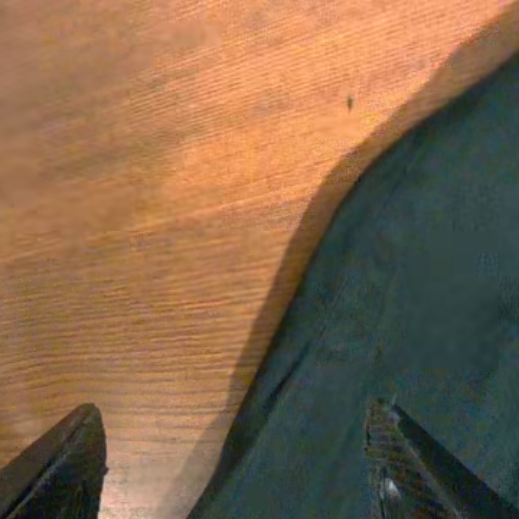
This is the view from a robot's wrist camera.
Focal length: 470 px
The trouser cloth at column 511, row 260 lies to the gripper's right.
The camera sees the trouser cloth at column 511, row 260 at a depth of 17.9 cm.
